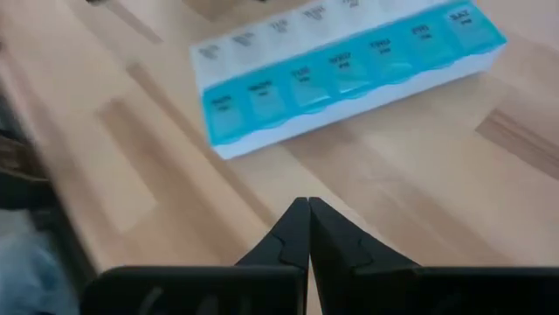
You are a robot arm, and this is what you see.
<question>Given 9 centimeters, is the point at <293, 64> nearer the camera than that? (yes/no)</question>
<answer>No.</answer>
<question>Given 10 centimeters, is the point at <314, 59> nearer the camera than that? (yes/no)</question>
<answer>No.</answer>
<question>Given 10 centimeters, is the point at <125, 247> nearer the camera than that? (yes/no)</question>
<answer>No.</answer>
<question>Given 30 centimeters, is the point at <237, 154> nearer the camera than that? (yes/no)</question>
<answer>Yes.</answer>
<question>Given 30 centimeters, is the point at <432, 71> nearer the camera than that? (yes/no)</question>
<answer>Yes.</answer>
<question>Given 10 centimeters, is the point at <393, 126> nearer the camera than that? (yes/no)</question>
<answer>No.</answer>
